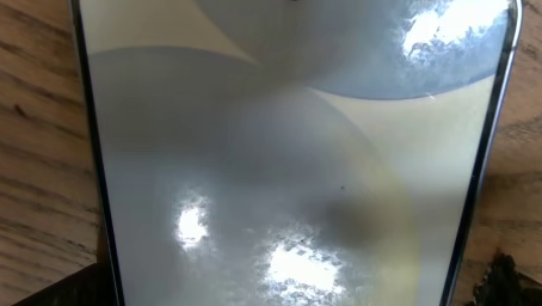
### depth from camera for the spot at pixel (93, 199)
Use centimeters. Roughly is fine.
roughly 9 cm

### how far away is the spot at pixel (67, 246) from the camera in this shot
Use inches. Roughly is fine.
roughly 4 in

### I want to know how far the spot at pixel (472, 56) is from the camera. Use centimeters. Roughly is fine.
roughly 7 cm

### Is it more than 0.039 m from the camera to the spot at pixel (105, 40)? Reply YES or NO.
YES

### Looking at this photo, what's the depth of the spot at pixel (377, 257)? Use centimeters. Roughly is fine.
roughly 8 cm

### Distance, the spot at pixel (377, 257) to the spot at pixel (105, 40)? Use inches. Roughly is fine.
roughly 3 in

